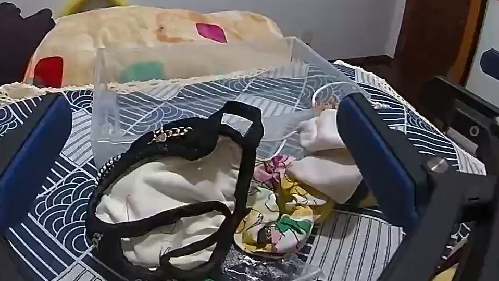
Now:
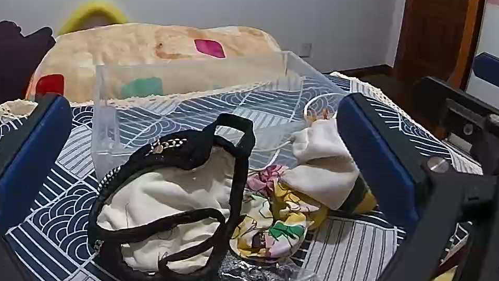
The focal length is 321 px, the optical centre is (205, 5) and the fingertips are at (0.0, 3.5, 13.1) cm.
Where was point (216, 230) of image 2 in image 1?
[221, 224]
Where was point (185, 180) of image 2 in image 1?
[189, 171]
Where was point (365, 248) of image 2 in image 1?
[370, 243]
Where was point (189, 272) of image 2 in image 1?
[192, 268]
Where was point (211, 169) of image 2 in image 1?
[217, 159]
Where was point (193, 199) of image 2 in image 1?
[197, 191]
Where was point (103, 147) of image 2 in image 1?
[103, 134]
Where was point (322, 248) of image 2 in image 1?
[328, 243]
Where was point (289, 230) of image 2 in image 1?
[296, 225]
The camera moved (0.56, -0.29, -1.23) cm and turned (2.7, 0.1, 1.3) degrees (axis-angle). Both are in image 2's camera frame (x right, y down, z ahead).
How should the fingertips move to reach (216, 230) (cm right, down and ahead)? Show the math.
Same point in image 1: (221, 224)
Lens distortion: too large to triangulate
Depth by eye: about 16.8 cm
Right of the camera: about 0.7 cm
Down from the camera: about 14.4 cm
From the fingertips = (right, down, depth) - fingertips = (0.7, 14.4, 16.8) - (0.0, 3.5, 13.1) = (0.7, 10.9, 3.7) cm
If I closed now, would that point be between the fingertips? no
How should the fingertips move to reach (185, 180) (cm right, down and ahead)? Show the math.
Same point in image 1: (189, 171)
Lens distortion: too large to triangulate
Depth by eye: about 19.7 cm
Right of the camera: about -1.4 cm
Down from the camera: about 12.1 cm
From the fingertips = (right, down, depth) - fingertips = (-1.4, 12.1, 19.7) - (0.0, 3.5, 13.1) = (-1.4, 8.6, 6.6) cm
If I closed now, would that point be between the fingertips? no
